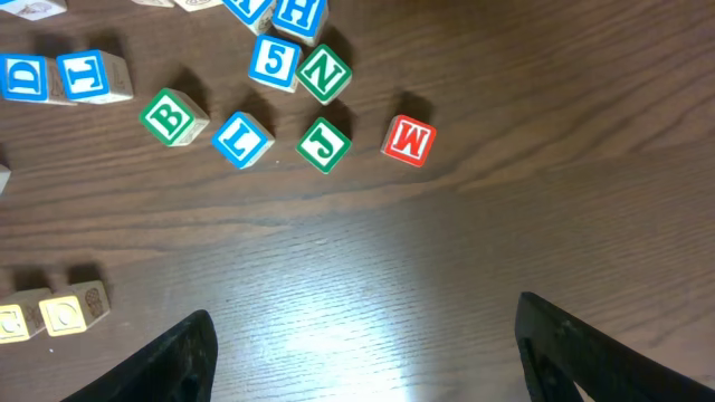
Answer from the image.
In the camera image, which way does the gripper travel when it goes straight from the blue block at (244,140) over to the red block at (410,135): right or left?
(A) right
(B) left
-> (A)
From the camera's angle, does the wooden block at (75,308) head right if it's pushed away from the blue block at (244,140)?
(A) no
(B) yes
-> (A)
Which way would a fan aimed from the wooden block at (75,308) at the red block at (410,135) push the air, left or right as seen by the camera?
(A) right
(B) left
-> (A)
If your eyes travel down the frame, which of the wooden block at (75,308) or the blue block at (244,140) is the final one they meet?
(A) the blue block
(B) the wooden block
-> (B)
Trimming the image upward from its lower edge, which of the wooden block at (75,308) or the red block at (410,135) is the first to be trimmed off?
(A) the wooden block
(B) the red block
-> (A)
